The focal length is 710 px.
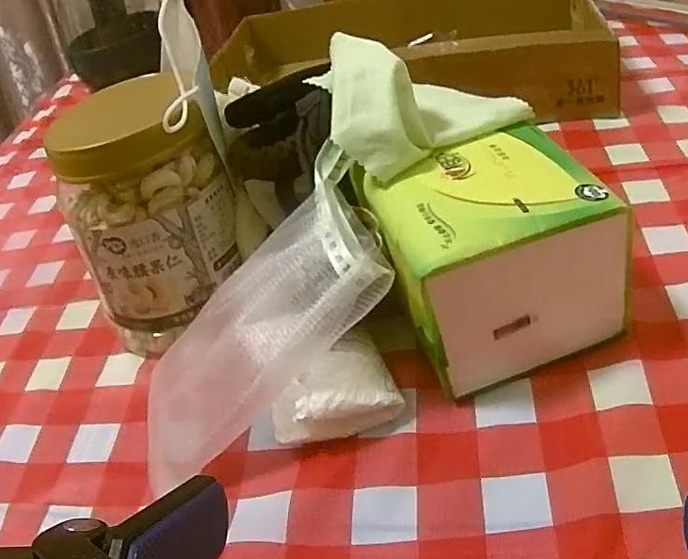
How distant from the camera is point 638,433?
28.1cm

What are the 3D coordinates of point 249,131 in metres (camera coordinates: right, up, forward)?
(-0.052, 0.079, 0.372)

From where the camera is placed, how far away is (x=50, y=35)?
1.779m

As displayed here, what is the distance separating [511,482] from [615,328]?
96 mm

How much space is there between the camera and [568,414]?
0.984ft

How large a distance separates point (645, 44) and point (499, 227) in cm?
45.2

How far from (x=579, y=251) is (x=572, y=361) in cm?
6.5

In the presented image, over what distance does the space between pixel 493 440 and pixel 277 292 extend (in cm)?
11.8

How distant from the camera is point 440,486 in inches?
11.27

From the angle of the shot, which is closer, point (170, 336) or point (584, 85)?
point (170, 336)

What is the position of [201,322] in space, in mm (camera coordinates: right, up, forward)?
(-73, -21, 354)

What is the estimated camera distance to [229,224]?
1.276 ft

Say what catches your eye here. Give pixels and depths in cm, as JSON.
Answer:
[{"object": "brown cardboard box", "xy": [551, 55], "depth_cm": 48.1}, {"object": "green tissue box", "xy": [505, 220], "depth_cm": 28.2}]

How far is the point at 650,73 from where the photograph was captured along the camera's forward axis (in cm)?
56.1

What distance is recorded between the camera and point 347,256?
302mm

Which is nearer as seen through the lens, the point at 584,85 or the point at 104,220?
the point at 104,220

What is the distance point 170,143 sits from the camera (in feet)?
1.125

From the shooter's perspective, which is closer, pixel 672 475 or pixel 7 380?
pixel 672 475
